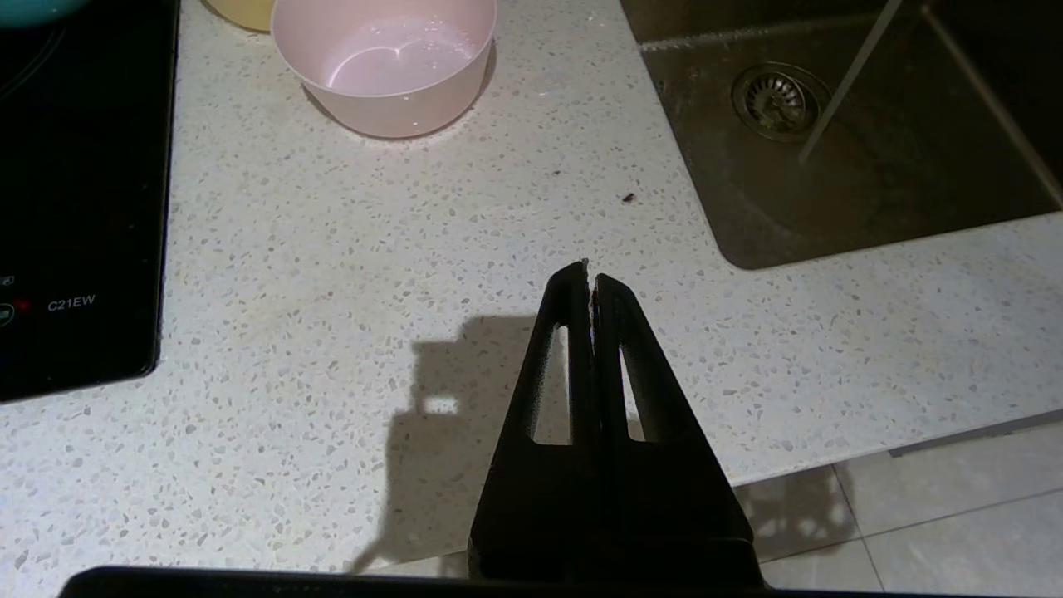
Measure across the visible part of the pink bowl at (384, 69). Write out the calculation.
True span: about 10.9 cm
Endpoints: (291, 69), (485, 69)
Apparent span = 485 - 291 = 194 px
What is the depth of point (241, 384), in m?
0.26
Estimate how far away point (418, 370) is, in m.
0.26
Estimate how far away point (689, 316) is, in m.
0.28
